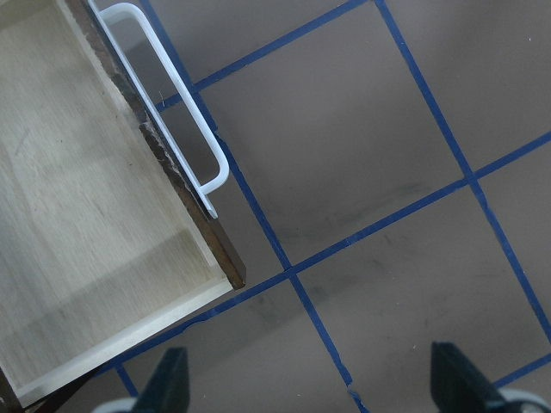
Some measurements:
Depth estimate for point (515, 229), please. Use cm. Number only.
46.7
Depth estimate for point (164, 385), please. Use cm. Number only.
11.6
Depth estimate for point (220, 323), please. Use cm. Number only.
47.7
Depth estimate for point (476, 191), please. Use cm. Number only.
46.6
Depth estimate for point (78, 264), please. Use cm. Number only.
35.0
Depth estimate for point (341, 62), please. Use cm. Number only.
46.3
